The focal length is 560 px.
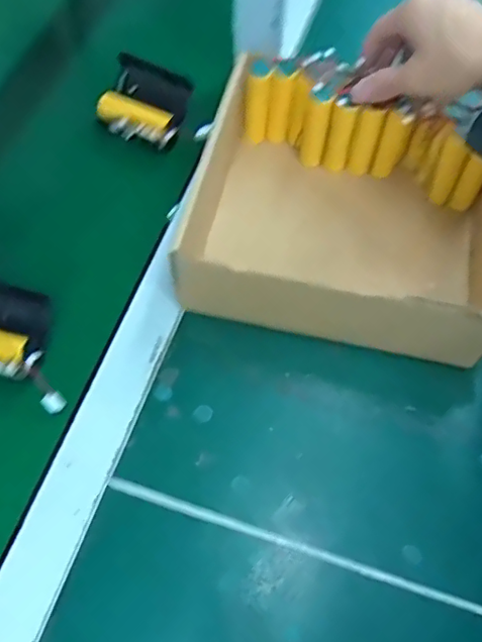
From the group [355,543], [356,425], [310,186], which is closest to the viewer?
[355,543]

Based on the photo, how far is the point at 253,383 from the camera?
43.4 centimetres

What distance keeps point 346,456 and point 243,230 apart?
0.235 meters

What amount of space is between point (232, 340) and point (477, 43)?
0.263m

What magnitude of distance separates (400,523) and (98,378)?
24.4cm

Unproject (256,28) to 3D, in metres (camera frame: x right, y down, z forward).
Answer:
(0.013, -0.257, 0.522)

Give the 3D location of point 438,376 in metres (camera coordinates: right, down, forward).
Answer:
(0.151, 0.043, 0.431)

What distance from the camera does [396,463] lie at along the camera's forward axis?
1.318 ft

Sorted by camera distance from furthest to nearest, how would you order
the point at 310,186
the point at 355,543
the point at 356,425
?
the point at 310,186, the point at 356,425, the point at 355,543

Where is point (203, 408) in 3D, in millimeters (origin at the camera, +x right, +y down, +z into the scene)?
(-28, 66, 417)

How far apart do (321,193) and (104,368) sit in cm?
24.5

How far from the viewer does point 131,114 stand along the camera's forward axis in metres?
0.535

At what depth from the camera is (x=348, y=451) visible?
402 millimetres

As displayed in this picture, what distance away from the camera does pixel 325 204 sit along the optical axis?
51.1 cm

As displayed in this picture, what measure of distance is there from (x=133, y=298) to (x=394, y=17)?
0.282 meters

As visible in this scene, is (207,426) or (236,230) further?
(236,230)

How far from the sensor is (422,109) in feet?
1.535

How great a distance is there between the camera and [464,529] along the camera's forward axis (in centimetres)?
38.2

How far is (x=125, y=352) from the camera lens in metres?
0.438

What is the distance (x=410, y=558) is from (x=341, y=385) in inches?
5.17

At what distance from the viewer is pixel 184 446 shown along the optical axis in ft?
1.304

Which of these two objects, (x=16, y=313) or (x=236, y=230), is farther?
(x=236, y=230)

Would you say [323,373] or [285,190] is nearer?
[323,373]
